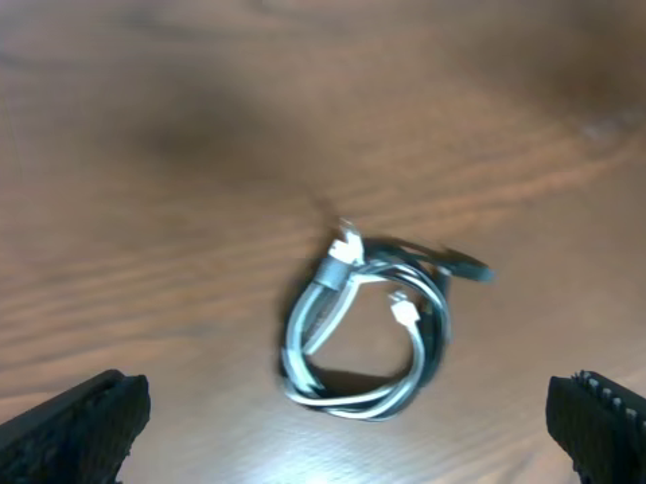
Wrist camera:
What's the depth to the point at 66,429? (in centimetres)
7

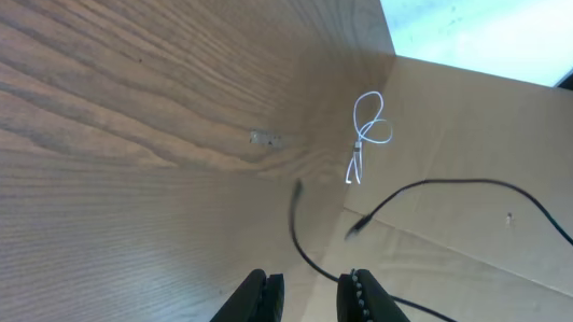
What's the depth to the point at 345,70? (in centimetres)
59

